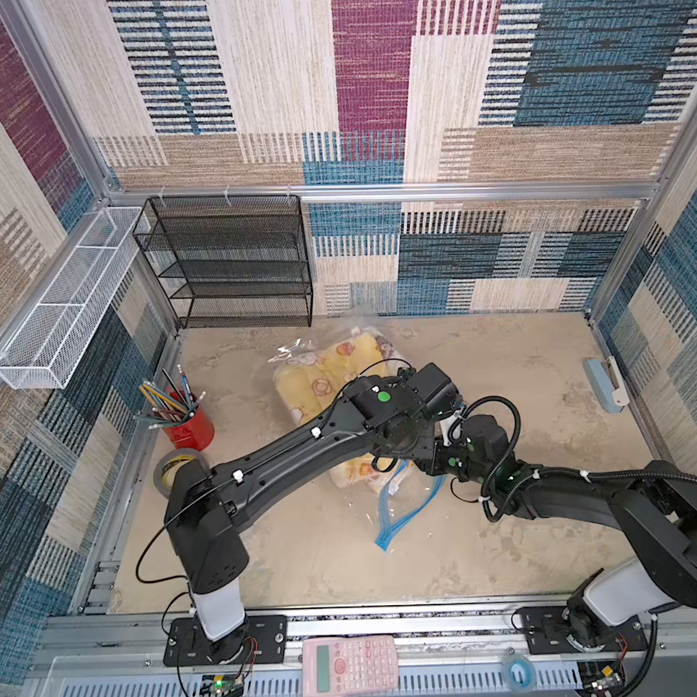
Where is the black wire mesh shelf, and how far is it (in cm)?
(215, 258), 111.5 cm
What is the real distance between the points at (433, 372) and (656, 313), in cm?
71.4
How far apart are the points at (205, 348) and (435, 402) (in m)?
0.796
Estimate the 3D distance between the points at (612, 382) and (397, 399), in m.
0.748
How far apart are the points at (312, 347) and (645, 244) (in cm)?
83.1
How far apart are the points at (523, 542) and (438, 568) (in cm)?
17.5
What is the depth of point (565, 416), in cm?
102.6
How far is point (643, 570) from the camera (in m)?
0.490
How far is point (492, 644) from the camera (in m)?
0.746
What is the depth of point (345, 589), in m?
0.805
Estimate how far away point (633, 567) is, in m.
0.541
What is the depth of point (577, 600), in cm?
66.6
